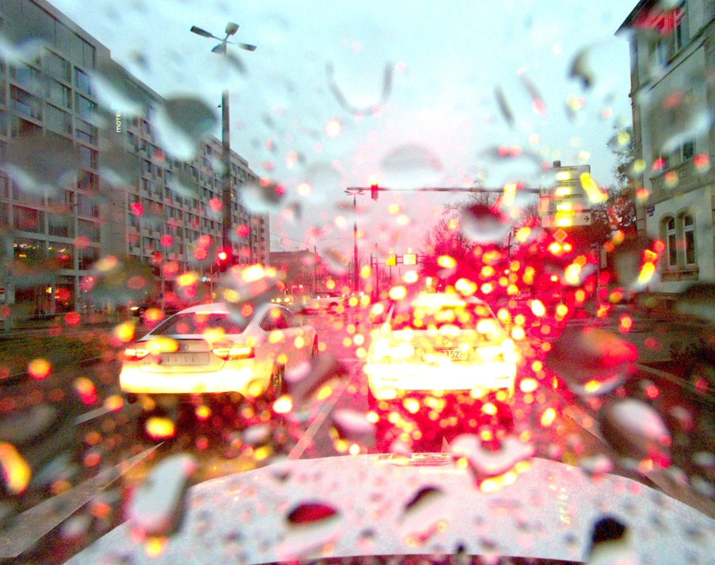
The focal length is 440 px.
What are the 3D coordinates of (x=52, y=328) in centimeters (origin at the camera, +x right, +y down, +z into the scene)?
(-1527, 233, 2443)

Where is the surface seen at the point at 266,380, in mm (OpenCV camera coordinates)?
(-1105, 1220, 5750)

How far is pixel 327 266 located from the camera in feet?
163

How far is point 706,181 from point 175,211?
7494 cm

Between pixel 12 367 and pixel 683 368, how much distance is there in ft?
42.2

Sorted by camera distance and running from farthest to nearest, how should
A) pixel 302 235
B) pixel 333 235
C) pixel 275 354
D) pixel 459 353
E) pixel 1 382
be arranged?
pixel 302 235
pixel 333 235
pixel 1 382
pixel 275 354
pixel 459 353

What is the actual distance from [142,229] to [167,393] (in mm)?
68862

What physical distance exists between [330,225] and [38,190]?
106ft

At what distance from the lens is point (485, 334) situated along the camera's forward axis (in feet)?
15.9

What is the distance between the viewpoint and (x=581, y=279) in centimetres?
7271

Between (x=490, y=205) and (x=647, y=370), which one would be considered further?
(x=490, y=205)

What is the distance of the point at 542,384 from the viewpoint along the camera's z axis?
15.0 ft

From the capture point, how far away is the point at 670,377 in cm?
647

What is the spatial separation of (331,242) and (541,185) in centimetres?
3517

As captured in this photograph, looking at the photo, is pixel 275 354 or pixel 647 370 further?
pixel 647 370

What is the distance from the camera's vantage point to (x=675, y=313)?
1486 centimetres

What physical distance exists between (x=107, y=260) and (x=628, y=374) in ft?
220

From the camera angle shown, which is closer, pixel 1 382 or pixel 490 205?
pixel 1 382

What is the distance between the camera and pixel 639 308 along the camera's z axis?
47.4 feet

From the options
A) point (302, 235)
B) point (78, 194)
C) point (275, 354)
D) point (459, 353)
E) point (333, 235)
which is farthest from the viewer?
point (78, 194)

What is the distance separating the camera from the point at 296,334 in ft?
24.3

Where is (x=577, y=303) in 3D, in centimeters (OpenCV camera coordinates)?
(1795, 168, 3409)

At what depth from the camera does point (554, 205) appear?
15541 mm
